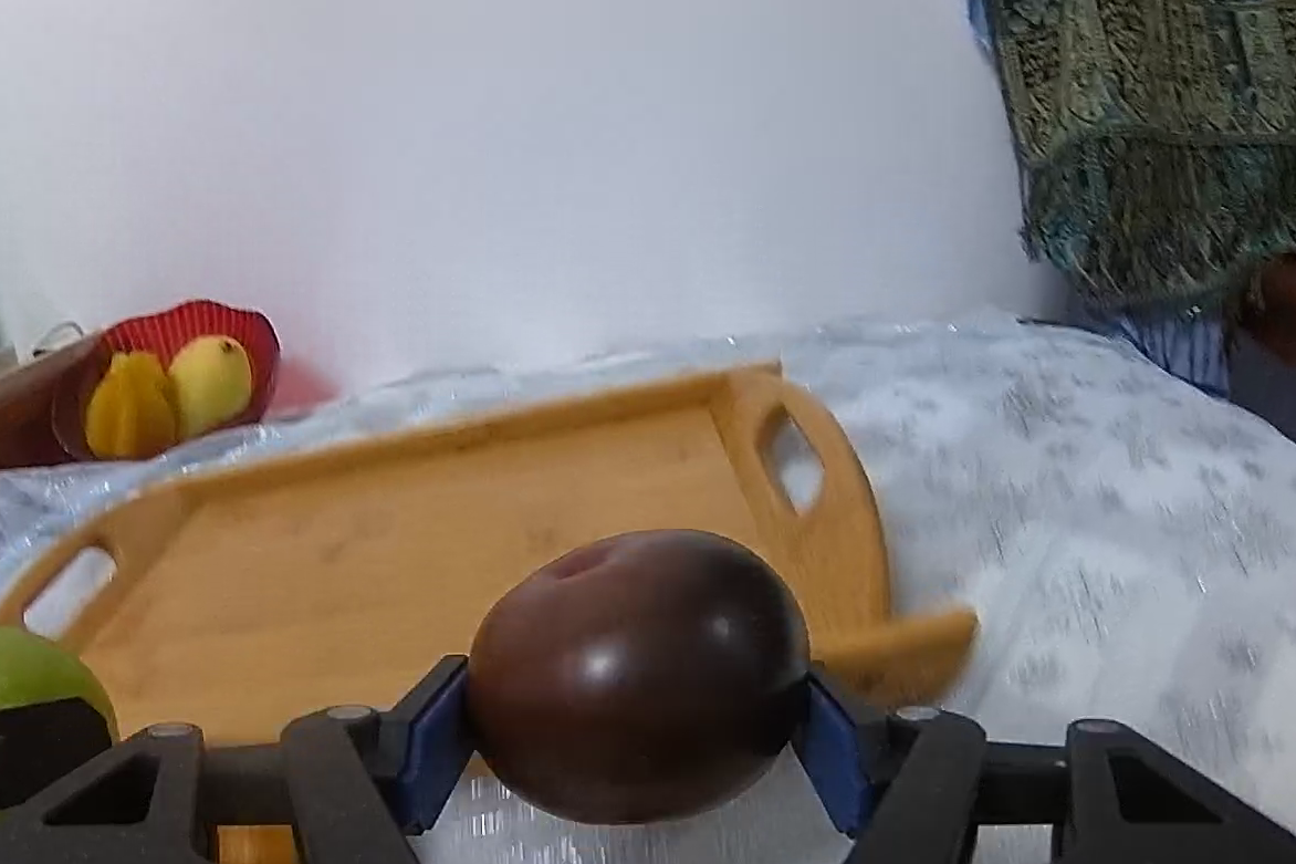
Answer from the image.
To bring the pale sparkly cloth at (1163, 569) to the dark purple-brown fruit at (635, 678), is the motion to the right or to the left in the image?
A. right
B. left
B.

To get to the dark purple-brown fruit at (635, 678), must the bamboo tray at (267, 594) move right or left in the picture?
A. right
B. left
A.

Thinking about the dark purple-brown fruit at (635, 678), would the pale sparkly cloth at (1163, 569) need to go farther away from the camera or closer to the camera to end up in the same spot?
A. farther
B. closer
B.

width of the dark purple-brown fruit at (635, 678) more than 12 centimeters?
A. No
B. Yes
A.

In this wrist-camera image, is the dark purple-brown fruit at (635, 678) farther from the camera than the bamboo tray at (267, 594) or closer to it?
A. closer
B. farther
A.

